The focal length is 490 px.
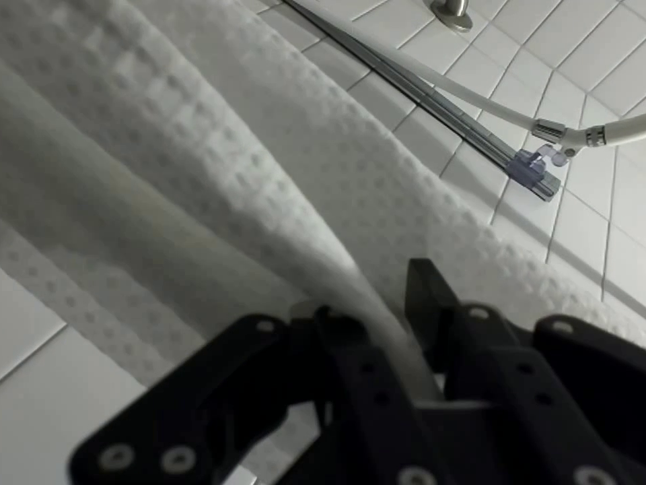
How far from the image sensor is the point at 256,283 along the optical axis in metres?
0.146

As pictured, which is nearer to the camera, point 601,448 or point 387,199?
point 601,448

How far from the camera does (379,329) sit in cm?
13.3

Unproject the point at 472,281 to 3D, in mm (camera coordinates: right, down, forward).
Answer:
(54, 14, 183)

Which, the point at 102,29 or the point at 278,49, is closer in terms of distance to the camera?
the point at 102,29

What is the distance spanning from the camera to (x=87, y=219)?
0.148m

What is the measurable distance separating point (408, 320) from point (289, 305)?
46 millimetres

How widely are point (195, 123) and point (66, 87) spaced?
35 mm

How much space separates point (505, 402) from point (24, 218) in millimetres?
143

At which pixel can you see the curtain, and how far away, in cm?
(360, 182), 19.4 cm

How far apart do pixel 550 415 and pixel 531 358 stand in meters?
0.019

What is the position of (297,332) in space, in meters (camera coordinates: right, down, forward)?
(-0.007, 0.023, 0.126)

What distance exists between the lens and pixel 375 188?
192 mm

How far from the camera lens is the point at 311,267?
0.444ft

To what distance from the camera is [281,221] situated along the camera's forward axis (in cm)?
13.5

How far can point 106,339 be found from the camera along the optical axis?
0.153 m

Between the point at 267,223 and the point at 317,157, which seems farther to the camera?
the point at 317,157

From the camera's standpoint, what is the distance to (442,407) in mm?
98
